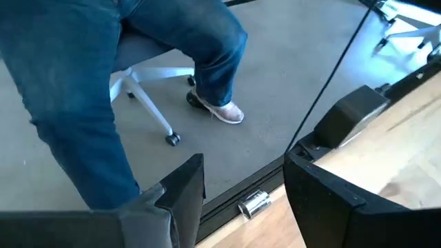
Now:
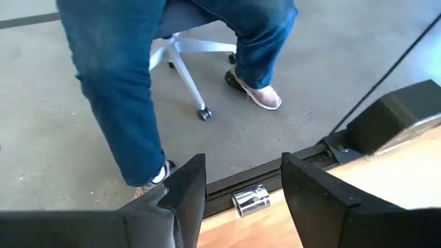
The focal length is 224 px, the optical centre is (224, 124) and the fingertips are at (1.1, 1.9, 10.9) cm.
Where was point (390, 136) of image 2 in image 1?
[348, 131]
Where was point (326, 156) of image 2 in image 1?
[302, 156]
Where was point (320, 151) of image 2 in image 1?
[298, 152]
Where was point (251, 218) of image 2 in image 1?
[256, 219]
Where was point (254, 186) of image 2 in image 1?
[253, 192]
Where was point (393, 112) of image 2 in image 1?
[345, 113]
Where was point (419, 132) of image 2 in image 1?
[366, 123]
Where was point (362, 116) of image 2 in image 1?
[324, 119]
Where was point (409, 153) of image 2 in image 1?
[363, 142]
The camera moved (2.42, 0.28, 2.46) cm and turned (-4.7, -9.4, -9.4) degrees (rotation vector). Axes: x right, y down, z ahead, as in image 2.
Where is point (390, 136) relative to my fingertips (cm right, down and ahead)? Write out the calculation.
In image 1: (348, 131)
Lens distortion: small
Corrected for the turn = (348, 131) rotated by (4.7, 9.4, 9.4) degrees = (399, 138)
Parallax in x = 399 - 390 = 9 px, too small to triangulate
Estimated depth: about 14.0 cm
Right of the camera = (x - centre x) * depth / focal length = (390 - 224) * 14.0 / 224 = 10.4 cm
Down from the camera = (y - centre y) * depth / focal length = (136 - 124) * 14.0 / 224 = 0.8 cm
From the fingertips = (right, down, depth) - fingertips = (10.4, 0.8, 14.0) - (1.1, 1.9, 10.9) = (9.3, -1.1, 3.1) cm
Would the fingertips close on that exact spot? no
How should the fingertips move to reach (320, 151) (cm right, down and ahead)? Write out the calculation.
In image 1: (298, 152)
Lens distortion: small
Corrected for the turn = (298, 152) rotated by (4.7, 9.4, 9.4) degrees = (336, 150)
Parallax in x = 336 - 320 = 16 px
Pixels from centre = 336 - 224 = 112 px
Depth = (focal length * move right - pixels from centre * move ahead) / parallax = (224 * 2.42 - 112 * 2.46) / 16 = (542.08 - 275.52) / 16 = 266.56 / 16 = 16.7 cm
Right of the camera = (x - centre x) * depth / focal length = (320 - 224) * 16.7 / 224 = 7.2 cm
Down from the camera = (y - centre y) * depth / focal length = (151 - 124) * 16.7 / 224 = 2.0 cm
From the fingertips = (right, down, depth) - fingertips = (7.2, 2.0, 16.7) - (1.1, 1.9, 10.9) = (6.1, 0.1, 5.8) cm
Would the fingertips close on that exact spot? no
